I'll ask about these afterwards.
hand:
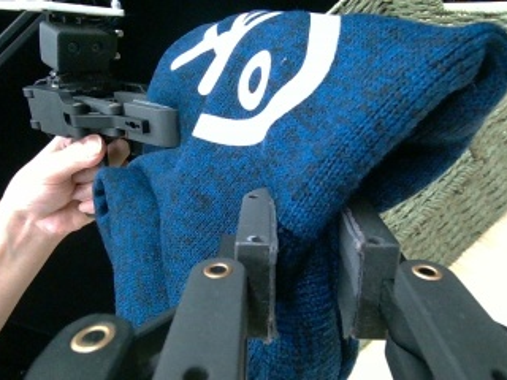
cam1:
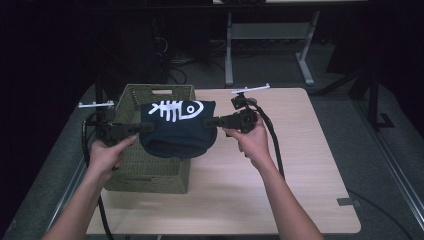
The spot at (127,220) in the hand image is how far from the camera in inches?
Estimated at 7.3 inches.
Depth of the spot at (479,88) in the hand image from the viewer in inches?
Approximately 3.1 inches.
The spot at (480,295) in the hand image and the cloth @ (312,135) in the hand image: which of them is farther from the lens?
My answer is the spot at (480,295) in the hand image.
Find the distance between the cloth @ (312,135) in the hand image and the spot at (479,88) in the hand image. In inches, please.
Roughly 1.6 inches in a straight line.
